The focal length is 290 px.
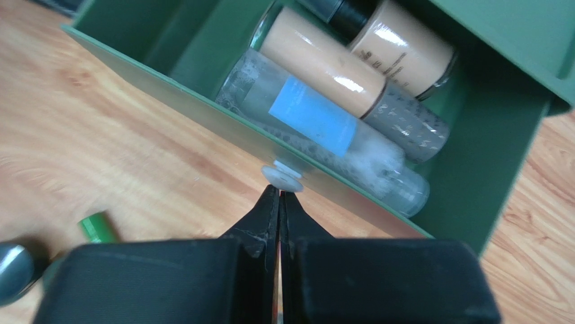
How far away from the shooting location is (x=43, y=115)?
26.8 cm

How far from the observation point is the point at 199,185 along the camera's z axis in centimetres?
29.6

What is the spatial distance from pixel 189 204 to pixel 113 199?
7.1cm

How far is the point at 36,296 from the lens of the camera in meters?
0.26

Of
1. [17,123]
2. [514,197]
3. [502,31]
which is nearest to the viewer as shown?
[502,31]

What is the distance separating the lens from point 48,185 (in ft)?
0.87

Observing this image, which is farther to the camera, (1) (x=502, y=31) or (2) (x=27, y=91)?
(2) (x=27, y=91)

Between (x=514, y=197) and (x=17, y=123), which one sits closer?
(x=17, y=123)

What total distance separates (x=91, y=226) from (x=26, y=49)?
0.579 ft

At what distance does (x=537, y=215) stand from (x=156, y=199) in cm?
49.5

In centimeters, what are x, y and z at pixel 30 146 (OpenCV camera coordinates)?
(-23.3, -1.4, 26.4)

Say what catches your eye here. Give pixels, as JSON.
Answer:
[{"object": "pulled-out green drawer", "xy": [486, 148]}, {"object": "white knob", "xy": [284, 177]}, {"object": "blue label", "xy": [317, 121]}]

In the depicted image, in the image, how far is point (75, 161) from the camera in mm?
272

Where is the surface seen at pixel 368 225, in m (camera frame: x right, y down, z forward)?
(0.098, 0.075, 0.337)

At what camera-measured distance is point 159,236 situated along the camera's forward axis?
0.28 metres

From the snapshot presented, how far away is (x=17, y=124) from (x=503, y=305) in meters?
0.59

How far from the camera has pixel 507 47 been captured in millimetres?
129

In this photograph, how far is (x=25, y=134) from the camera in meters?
0.26
